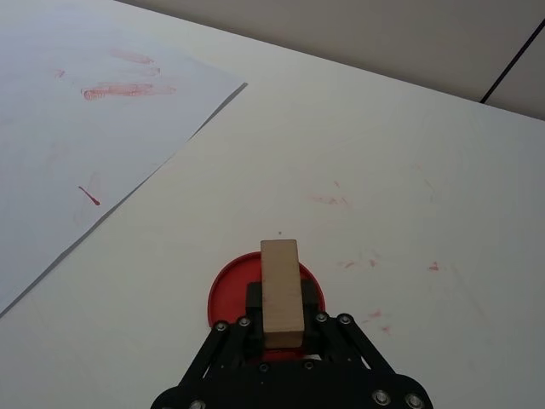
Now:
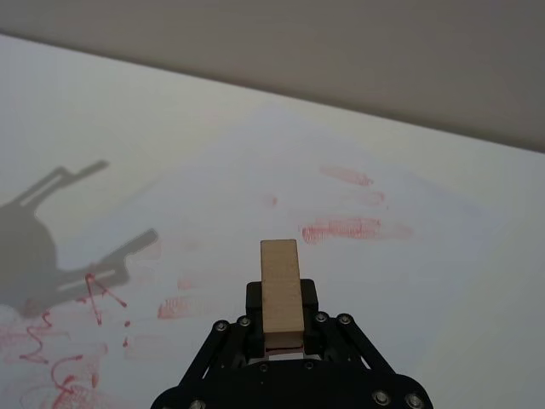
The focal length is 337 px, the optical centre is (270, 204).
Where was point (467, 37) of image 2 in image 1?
out of view
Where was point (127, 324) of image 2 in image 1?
out of view
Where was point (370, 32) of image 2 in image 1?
out of view
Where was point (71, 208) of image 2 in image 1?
out of view
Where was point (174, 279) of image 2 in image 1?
out of view
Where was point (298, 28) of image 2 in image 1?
out of view
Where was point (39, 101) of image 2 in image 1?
out of view
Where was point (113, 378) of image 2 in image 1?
out of view
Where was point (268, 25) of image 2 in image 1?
out of view
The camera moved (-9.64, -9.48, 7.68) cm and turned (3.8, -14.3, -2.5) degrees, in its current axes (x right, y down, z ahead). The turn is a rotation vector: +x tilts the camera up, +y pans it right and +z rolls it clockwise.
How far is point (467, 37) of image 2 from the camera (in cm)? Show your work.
Match in image 1: out of view, so can't triangulate
Depth ~ 22.9 cm
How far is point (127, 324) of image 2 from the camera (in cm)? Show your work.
Match in image 1: out of view, so can't triangulate
Depth ~ 18.9 cm
